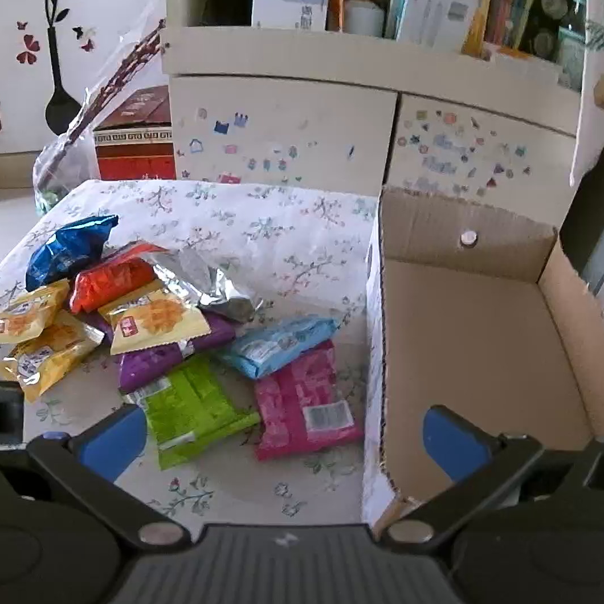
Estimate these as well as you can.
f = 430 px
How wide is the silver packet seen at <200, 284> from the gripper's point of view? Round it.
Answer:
3 centimeters
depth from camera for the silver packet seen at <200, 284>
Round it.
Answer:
29 centimeters
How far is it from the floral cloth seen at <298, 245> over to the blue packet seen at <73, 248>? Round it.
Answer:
22 centimeters
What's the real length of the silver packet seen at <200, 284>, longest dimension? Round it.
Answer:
9 centimeters
